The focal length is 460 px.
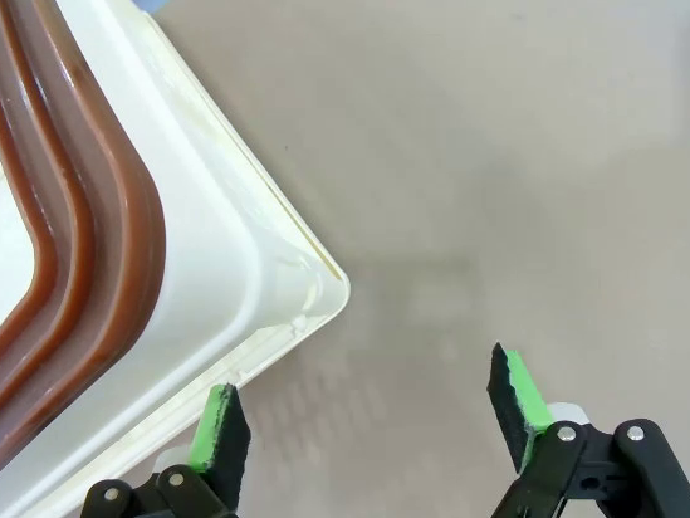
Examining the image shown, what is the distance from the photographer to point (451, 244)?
0.243 meters

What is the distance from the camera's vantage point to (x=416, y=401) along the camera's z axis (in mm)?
237

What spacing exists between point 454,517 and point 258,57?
0.994 ft

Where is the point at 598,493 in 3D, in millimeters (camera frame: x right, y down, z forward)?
(62, 57, 89)

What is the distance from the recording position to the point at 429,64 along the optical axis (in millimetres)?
253

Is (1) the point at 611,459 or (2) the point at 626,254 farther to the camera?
(2) the point at 626,254

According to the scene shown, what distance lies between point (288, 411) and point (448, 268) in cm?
11.9

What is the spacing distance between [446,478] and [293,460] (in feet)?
0.286

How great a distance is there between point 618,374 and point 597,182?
111 millimetres

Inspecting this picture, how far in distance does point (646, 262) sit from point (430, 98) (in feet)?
0.525

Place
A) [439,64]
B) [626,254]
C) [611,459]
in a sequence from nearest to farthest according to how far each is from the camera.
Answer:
[611,459]
[626,254]
[439,64]

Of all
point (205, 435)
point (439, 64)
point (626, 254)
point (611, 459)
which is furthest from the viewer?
point (439, 64)

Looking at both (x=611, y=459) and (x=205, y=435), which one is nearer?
(x=611, y=459)

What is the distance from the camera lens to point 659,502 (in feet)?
0.224

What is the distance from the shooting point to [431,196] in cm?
24.6

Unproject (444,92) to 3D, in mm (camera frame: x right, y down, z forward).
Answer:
(58, -97, 251)

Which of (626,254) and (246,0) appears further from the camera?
(246,0)

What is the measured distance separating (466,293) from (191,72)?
0.221 m

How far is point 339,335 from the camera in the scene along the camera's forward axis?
0.246 metres

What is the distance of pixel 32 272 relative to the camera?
27.6 centimetres

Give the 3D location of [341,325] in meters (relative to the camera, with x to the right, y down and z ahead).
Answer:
(-0.002, 0.036, 0.246)

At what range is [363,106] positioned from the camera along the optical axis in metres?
0.256

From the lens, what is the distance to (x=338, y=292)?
0.788 feet
